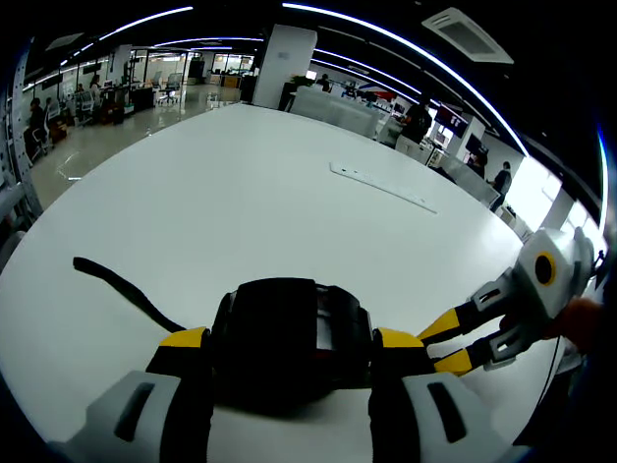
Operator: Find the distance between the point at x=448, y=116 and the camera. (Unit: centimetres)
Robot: The point at x=448, y=116 sits about 223 centimetres away.
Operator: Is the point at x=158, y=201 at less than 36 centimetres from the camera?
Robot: Yes.
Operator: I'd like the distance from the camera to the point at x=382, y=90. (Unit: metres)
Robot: Somewhere near 4.72 metres.
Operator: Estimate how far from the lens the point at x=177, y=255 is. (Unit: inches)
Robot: Close to 7 inches.
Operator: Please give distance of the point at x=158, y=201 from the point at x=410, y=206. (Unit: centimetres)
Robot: They're about 48 centimetres apart.
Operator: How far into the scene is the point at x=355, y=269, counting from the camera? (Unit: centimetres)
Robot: 23 centimetres.
